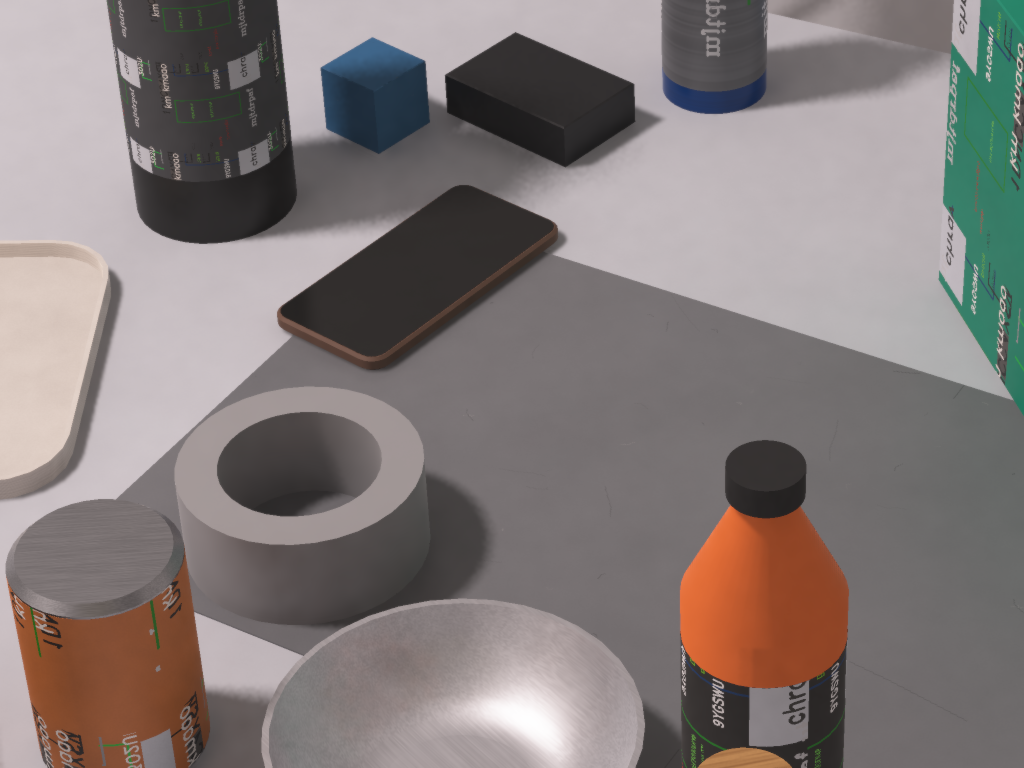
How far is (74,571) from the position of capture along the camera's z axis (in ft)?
3.991

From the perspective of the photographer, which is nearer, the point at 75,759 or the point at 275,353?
the point at 75,759

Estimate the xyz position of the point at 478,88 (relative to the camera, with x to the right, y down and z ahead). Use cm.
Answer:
(-1.9, -16.5, 165.5)

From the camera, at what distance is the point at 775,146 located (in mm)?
1644

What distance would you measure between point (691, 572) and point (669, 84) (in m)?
0.596

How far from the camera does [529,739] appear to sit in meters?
1.276

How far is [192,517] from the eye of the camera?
4.396ft

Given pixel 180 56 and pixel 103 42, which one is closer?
pixel 180 56

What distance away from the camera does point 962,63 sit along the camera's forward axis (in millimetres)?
1438

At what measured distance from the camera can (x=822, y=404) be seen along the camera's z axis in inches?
57.41

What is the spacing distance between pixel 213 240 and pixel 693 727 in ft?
1.746

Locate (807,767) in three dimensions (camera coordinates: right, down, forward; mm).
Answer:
(115, 149, 1156)

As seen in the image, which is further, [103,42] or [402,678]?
[103,42]

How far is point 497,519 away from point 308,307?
19.1 cm

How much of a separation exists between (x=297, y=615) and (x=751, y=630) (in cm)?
29.8

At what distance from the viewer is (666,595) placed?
1.352 meters

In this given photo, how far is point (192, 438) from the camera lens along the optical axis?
1.381 meters

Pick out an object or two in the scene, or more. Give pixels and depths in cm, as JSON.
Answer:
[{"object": "cube", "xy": [375, 95], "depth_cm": 163.1}, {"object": "bottle", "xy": [764, 623], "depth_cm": 111.1}]
